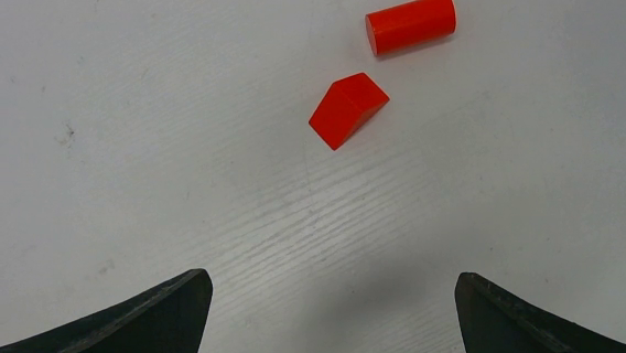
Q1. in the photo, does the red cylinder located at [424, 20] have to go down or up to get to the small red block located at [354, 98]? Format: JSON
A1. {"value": "down"}

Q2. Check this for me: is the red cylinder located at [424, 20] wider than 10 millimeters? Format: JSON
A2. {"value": true}

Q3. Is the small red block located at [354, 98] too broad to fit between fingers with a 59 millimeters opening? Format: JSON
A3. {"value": false}

